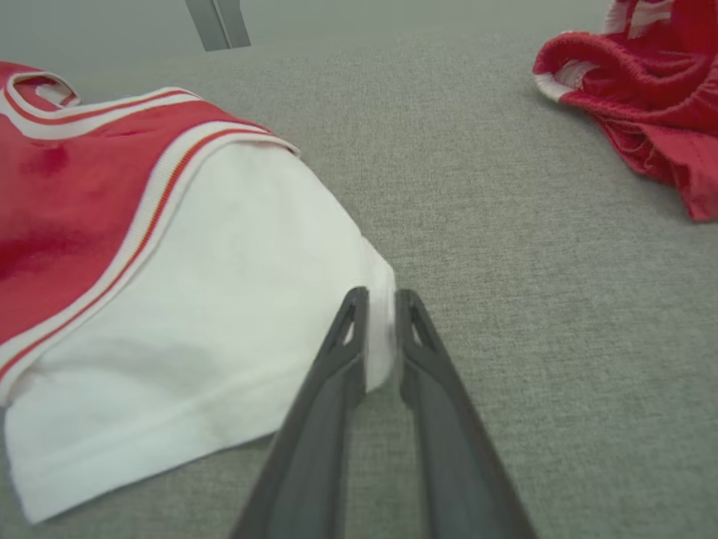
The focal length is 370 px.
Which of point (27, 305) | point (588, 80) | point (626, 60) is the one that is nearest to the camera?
point (27, 305)

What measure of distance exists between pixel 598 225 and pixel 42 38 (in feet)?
2.736

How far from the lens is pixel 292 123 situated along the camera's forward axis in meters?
0.209

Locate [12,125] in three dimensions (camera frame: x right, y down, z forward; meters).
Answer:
(-0.170, -0.070, 0.175)

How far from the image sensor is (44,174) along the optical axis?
0.149 m

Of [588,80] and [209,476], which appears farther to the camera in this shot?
[588,80]

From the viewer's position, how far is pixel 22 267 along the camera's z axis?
145 millimetres

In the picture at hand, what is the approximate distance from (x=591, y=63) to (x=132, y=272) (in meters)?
0.237

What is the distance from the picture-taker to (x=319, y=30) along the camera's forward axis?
0.589 m

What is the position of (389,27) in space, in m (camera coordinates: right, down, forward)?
(0.049, -0.393, 0.587)

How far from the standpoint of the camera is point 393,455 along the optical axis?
0.344 ft

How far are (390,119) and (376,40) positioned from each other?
0.418 ft

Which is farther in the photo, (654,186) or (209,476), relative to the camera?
(654,186)

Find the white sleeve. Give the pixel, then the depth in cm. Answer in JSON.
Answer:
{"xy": [212, 299], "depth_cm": 12.9}

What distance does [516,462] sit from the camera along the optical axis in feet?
0.329

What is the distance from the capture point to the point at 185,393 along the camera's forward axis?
0.116m

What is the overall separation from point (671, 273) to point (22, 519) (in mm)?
228

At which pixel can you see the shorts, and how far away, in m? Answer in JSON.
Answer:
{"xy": [713, 96], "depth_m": 0.129}

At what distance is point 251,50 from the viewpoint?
30.9 centimetres
